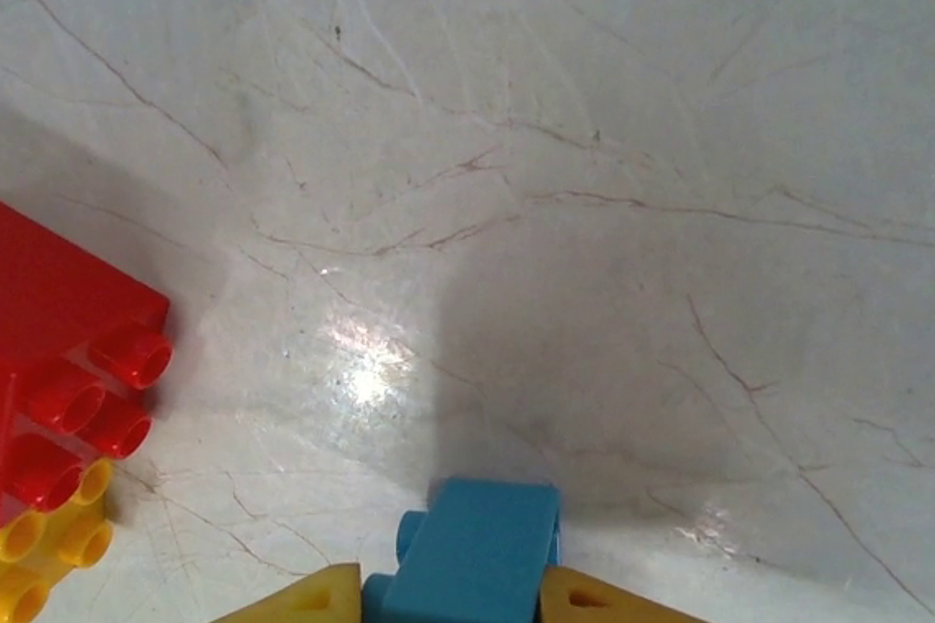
<question>Relative to the red lego seen at (15, 336), does the gripper go away from or toward it when sliding slightly right in the camera's view?
(A) away from
(B) toward</question>
<answer>A</answer>
<question>If someone accidentally deleted half the image and the red lego seen at (15, 336) vanished, which half went, right or left?
(A) right
(B) left</question>
<answer>B</answer>
